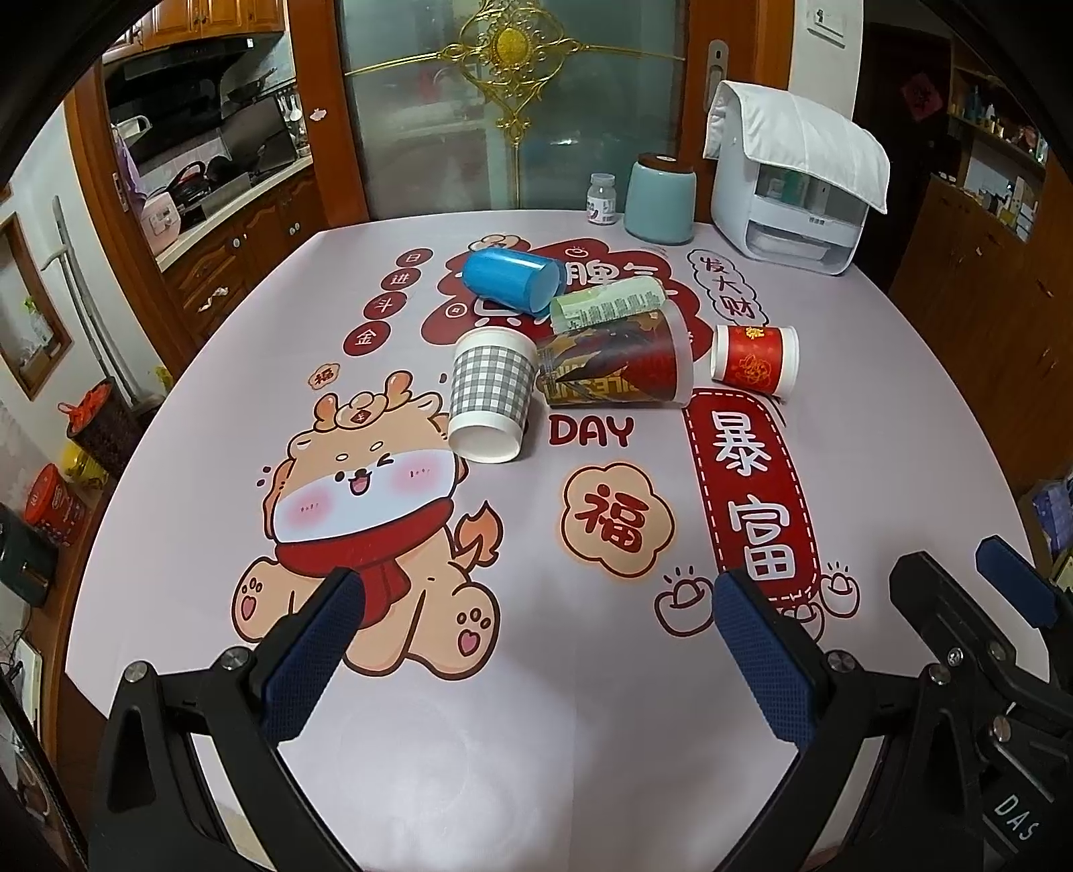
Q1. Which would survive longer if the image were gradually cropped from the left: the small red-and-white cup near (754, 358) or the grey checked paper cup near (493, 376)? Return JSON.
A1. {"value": "the small red-and-white cup"}

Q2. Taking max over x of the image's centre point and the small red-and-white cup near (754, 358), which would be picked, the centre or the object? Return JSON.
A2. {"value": "the object"}

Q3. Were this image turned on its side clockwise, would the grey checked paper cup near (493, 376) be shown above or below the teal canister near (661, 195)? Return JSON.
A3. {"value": "above"}

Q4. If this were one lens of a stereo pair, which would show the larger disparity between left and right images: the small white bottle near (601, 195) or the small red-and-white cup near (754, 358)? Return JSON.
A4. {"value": "the small red-and-white cup"}

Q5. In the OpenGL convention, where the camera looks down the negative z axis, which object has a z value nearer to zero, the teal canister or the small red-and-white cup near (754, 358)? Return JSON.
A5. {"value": "the small red-and-white cup"}

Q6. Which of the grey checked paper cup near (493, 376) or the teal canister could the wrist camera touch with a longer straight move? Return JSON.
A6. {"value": "the teal canister"}

